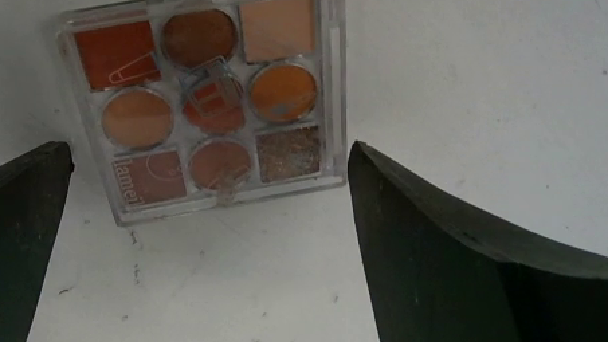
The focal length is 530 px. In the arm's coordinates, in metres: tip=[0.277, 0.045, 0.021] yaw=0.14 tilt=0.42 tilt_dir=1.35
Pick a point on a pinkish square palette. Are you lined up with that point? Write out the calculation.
Pinkish square palette: pixel (201, 94)
Where the gripper would land: (204, 140)
Gap right in the picture ≈ -0.001 m
Gap up in the picture ≈ 0.016 m
Picture right, in the arm's axes = (cos(yaw), sin(yaw)) = (cos(0.14), sin(0.14)) = (0.990, 0.140)
Picture up, in the arm's axes = (-sin(yaw), cos(yaw)) = (-0.140, 0.990)
Move = gap right × picture right + gap up × picture up = -0.001 × (0.990, 0.140) + 0.016 × (-0.140, 0.990) = (-0.003, 0.016) m
Target = tip + move = (0.277, 0.045) + (-0.003, 0.016) = (0.274, 0.061) m
Distance to move = √((-0.003)² + 0.016²) = 0.016 m
Lined up (within 0.02 m)? 0.016 < 0.02, so yes
